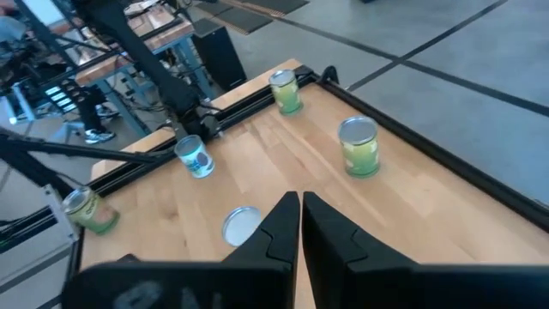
The 3D distance between the silver-topped can at [242, 225] and pixel [485, 42] comes to 248 cm.
From where the picture was taken, pixel [59, 263] is about 181 cm away.
The camera sees the silver-topped can at [242, 225] at a depth of 42 cm.
Pixel [442, 142] is at a depth of 154 cm.
Pixel [485, 42] has a depth from the camera of 205 cm.
